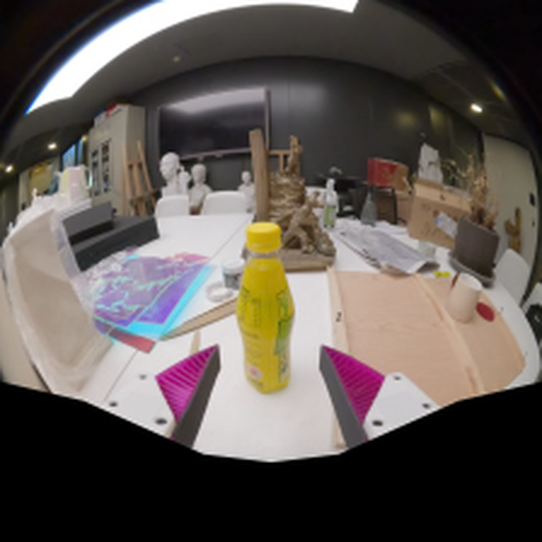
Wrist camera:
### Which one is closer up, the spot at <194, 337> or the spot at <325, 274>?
The spot at <194, 337>.

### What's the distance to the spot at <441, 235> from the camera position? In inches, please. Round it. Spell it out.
Thirty inches.

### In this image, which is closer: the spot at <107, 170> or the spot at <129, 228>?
The spot at <129, 228>.

